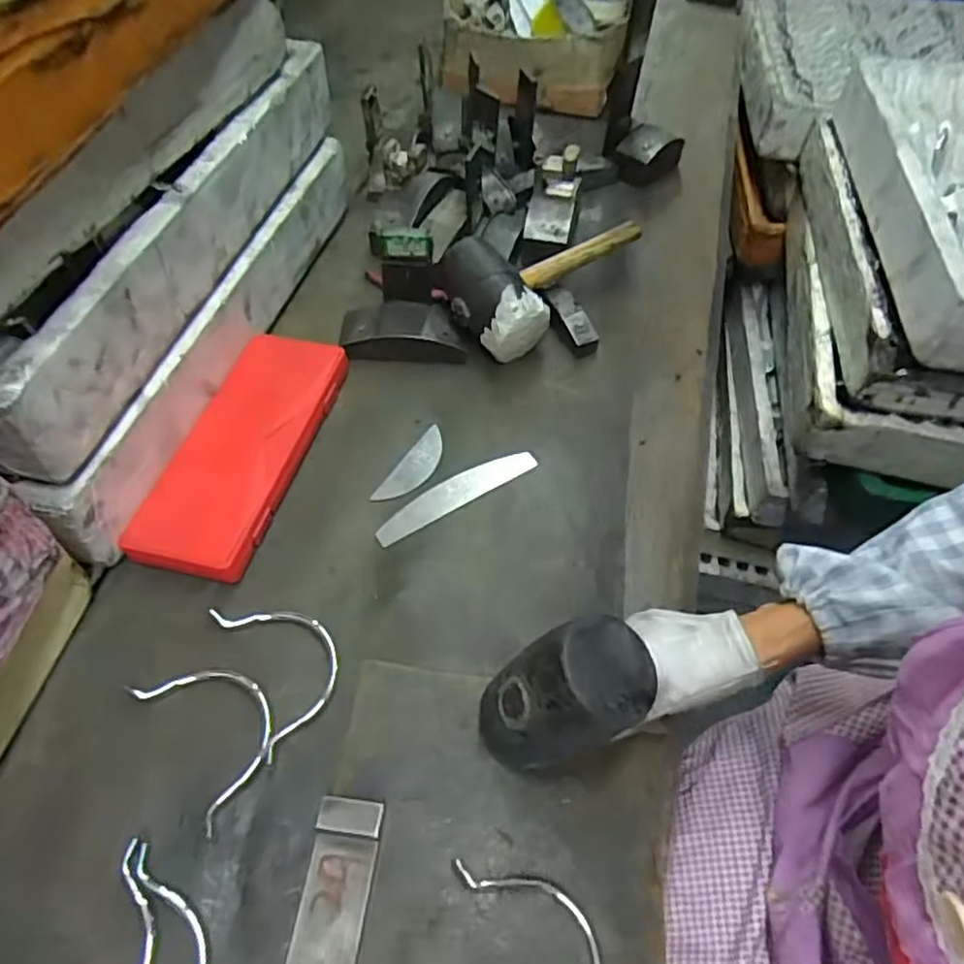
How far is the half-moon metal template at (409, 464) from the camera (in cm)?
60.8
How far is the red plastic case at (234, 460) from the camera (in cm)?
58.9
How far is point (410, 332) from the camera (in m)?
0.67
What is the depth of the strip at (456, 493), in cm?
59.2
